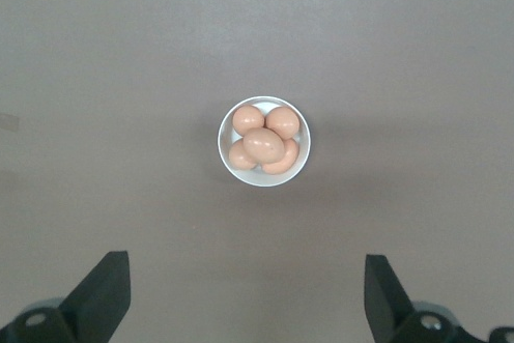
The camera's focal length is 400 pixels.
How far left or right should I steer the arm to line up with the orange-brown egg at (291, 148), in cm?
3.3 centimeters right
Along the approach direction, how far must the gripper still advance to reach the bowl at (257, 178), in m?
0.361 meters
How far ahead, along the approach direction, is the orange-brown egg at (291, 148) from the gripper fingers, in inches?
14.0 inches
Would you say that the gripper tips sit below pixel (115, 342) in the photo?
no
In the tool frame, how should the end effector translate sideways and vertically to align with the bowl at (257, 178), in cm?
1.2 centimeters left and 6.1 centimeters down
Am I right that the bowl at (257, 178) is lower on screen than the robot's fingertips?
no
